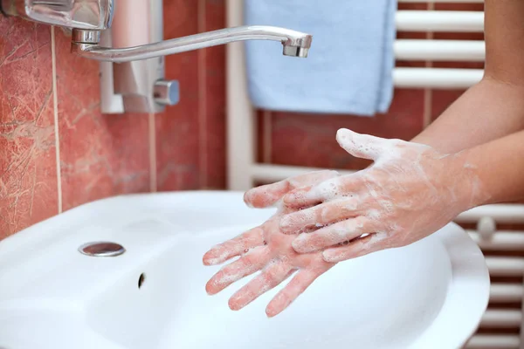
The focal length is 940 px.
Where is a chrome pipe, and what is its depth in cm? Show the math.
Pixel: (194, 43)
Endpoints: (72, 50), (311, 36)
Size in pixels = √((311 − 72)² + (50 − 36)²) = 239 px
Physical size ≈ 22.0 cm
Depth = focal length × physical size ÷ size in pixels = 940 × 22.0 ÷ 239 = 86.5 cm
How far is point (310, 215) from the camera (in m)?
0.842
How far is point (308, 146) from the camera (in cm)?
130.0
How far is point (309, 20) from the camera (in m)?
1.176
